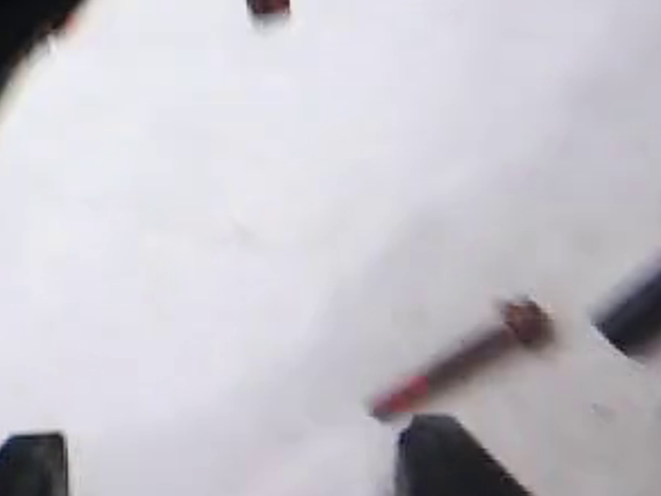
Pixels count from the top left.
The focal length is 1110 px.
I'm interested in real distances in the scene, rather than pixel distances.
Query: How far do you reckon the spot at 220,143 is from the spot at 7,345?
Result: Approximately 17.7cm.
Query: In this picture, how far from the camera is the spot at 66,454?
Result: Approximately 53.5cm.
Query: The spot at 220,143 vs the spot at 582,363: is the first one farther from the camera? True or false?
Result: True.
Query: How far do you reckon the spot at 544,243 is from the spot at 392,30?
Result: Approximately 15.3cm.
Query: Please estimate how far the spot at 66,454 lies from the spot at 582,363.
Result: Approximately 27.3cm.
